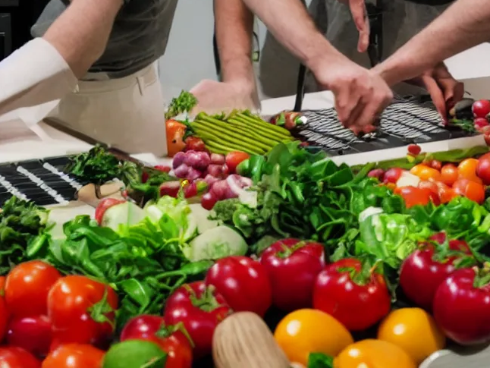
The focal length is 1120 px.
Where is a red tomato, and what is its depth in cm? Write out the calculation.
Location: (352, 294)
Endpoints: (317, 276), (387, 312)
Size in pixels = sqrt((387 - 317)^2 + (312 - 276)^2) = 79 px
Actual size ≈ 9.0 cm
Distance from the camera = focal length * actual size / size in pixels = 1120 * 9.0 / 79 = 127.6 cm
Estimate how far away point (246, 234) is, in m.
1.403
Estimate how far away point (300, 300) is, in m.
1.311
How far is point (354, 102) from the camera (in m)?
2.235
